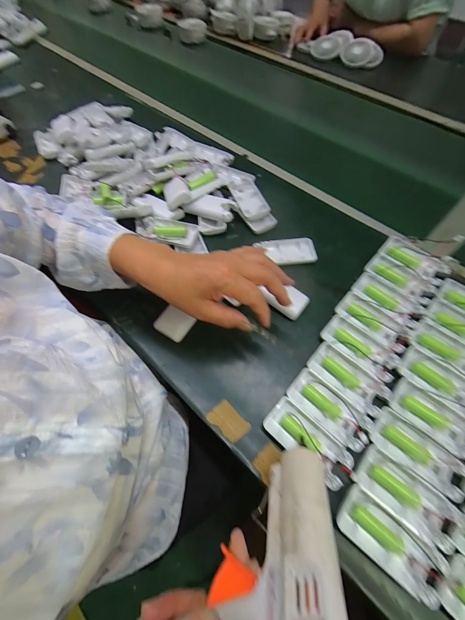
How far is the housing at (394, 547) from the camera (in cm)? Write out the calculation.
Edge pixels: (340, 506), (440, 602)
Real span ≈ 13.3 cm
Apparent span = √((440 − 340)² + (602 − 506)²) = 139 px
Focal length ≈ 260 px
Distance from the camera = focal length × real span / apparent span = 260 × 13.3 / 139 = 24.9 cm
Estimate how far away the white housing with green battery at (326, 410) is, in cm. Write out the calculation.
Edge pixels: (293, 381), (366, 444)
Real span ≈ 11.5 cm
Apparent span = √((366 − 293)² + (444 − 381)²) = 96 px
Distance from the camera = focal length × real span / apparent span = 260 × 11.5 / 96 = 31.1 cm
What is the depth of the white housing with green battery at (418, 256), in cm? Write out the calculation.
Edge pixels: (387, 239), (446, 273)
Real span ≈ 10.6 cm
Apparent span = √((446 − 387)² + (273 − 239)²) = 68 px
Distance from the camera = focal length × real span / apparent span = 260 × 10.6 / 68 = 40.5 cm
